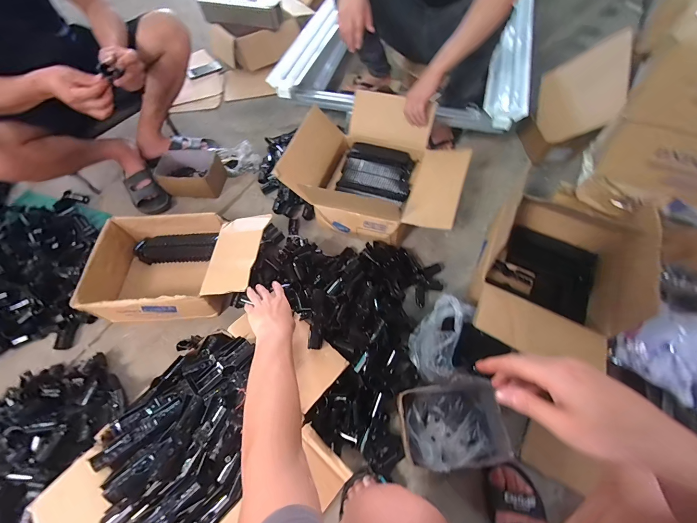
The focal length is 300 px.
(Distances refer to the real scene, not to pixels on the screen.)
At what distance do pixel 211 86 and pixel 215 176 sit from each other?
0.642m

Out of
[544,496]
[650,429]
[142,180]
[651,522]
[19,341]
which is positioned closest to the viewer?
[650,429]

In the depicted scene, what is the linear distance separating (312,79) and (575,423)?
130.8cm

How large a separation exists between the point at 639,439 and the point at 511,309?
1.480ft

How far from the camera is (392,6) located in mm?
1113

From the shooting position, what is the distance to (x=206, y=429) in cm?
52.2

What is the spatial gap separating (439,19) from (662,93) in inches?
29.97

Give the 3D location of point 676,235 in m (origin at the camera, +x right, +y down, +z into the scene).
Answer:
(0.780, -0.062, 0.723)

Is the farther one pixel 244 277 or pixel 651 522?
pixel 244 277

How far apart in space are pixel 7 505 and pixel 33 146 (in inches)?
31.08

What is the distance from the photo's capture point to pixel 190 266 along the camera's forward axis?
105.9cm

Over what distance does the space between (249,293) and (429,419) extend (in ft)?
1.651

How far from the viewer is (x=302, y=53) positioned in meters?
1.109

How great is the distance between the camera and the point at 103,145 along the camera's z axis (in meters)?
0.944

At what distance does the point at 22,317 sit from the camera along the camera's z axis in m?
0.820

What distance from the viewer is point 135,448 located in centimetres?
53.4

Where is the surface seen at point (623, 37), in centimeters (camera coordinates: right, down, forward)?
(76.8, -62.5, 84.8)

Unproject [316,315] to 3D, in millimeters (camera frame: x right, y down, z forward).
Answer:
(-71, 119, 669)

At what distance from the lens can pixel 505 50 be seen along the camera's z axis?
1.028 metres

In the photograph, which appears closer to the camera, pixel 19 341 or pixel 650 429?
pixel 650 429

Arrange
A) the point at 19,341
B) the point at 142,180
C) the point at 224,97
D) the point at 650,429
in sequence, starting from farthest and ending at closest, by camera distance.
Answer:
the point at 224,97 > the point at 142,180 > the point at 19,341 > the point at 650,429

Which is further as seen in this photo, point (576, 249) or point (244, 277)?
point (576, 249)

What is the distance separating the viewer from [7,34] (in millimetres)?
811
